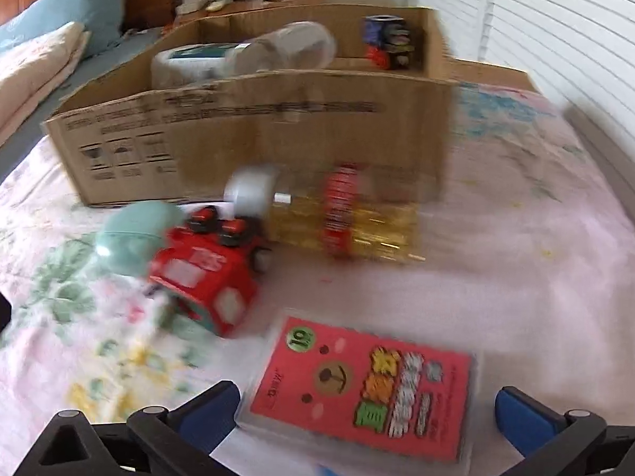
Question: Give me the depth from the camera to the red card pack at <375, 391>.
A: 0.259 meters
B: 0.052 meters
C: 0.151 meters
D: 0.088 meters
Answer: C: 0.151 meters

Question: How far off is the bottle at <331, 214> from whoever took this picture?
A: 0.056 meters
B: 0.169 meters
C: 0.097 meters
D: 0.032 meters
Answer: B: 0.169 meters

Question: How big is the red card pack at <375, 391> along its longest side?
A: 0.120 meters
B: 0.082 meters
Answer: B: 0.082 meters

